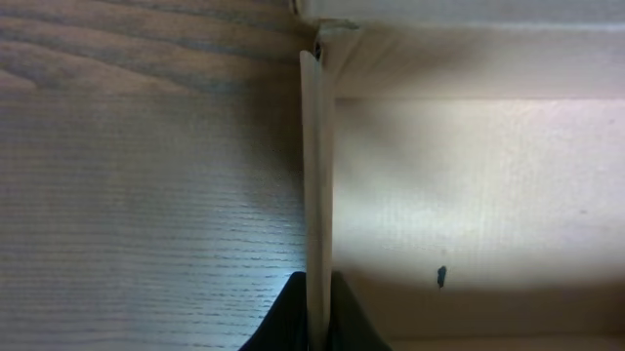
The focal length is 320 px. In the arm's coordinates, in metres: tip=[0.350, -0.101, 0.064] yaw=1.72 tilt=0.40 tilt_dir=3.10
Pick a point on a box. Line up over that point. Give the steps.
Box: pixel (463, 91)
Going straight down, the gripper lands at: (301, 229)
Offset right in the picture ≈ 0.078 m
Offset up in the picture ≈ 0.072 m
Picture right, in the arm's axes = (cos(yaw), sin(yaw)) = (cos(1.72), sin(1.72)) = (-0.149, 0.989)
Picture up, in the arm's axes = (-sin(yaw), cos(yaw)) = (-0.989, -0.149)
Move = offset right · picture right + offset up · picture up = 0.078 · (-0.149, 0.989) + 0.072 · (-0.989, -0.149) = (-0.083, 0.066) m
New position = tip + move = (0.350, -0.101) + (-0.083, 0.066) = (0.267, -0.035) m
Length of the move = √((-0.083)² + 0.066²) = 0.106 m
Already lined up (within 0.02 m)? 0.106 ≥ 0.02, so no
